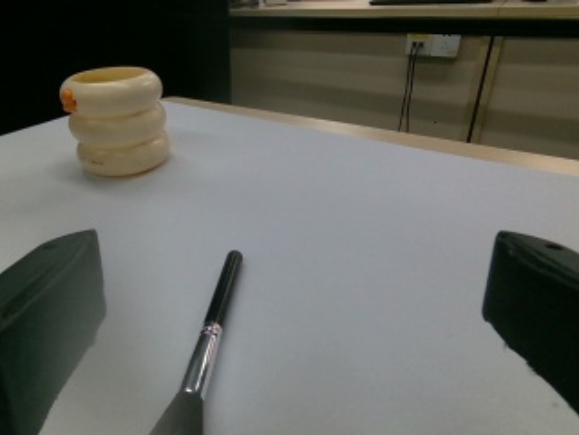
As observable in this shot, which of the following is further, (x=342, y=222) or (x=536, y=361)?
(x=342, y=222)

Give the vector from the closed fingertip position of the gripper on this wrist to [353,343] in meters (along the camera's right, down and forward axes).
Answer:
(0.036, 0.064, 0.109)

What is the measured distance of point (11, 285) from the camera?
0.060 metres

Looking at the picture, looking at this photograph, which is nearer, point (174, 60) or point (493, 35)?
point (493, 35)

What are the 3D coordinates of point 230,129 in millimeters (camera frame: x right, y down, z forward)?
(-81, -120, 534)

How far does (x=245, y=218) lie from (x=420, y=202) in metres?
0.157

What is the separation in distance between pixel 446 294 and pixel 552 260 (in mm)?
194

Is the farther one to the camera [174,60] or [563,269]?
[174,60]

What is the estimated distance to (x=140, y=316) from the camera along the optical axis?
238mm

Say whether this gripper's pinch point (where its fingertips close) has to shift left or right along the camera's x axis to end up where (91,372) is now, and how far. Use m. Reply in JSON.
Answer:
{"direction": "left", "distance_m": 0.106}

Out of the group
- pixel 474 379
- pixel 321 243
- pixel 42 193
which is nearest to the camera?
pixel 474 379

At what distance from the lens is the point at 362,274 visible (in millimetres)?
273

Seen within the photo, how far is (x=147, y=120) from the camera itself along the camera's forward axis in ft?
1.301

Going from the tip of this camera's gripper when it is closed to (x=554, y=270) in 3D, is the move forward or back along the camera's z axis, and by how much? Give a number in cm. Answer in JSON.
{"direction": "back", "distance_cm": 4.1}

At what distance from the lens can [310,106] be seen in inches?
66.59

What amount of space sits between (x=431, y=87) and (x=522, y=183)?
1184mm

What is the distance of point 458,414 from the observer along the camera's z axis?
187mm

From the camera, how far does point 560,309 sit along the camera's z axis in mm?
71

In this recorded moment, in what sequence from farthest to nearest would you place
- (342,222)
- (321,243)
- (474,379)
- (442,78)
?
(442,78) > (342,222) > (321,243) > (474,379)

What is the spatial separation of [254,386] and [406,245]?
16.2cm

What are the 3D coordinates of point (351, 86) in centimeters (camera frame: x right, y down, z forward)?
(24.3, -51.8, 157.1)

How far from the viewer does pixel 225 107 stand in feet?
2.298

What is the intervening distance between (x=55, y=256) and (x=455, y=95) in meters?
1.562

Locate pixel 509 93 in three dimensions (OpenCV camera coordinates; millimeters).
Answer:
(733, -416, 1371)

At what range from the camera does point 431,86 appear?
1.450m

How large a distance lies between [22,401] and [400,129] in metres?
1.628

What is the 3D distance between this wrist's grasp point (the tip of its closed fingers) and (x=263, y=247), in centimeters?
19.0
